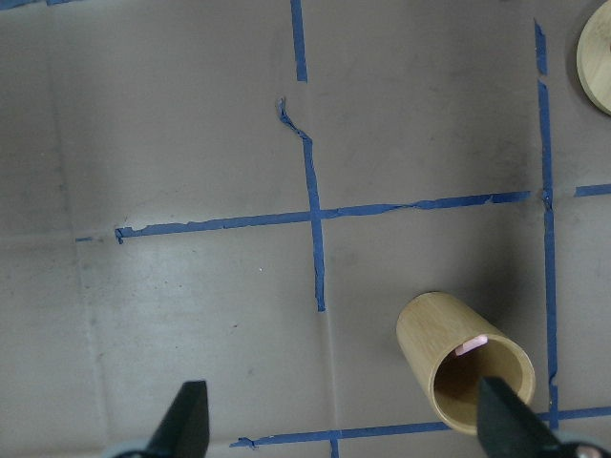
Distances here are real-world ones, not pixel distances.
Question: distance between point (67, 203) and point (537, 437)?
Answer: 46.4 cm

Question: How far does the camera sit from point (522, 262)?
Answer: 45.2 cm

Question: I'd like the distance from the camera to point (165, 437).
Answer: 11.1 cm

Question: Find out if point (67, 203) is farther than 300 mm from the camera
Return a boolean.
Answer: true

